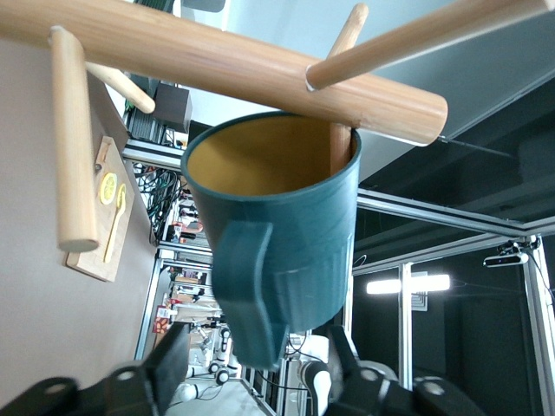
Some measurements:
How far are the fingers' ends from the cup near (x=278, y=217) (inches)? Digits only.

2.7

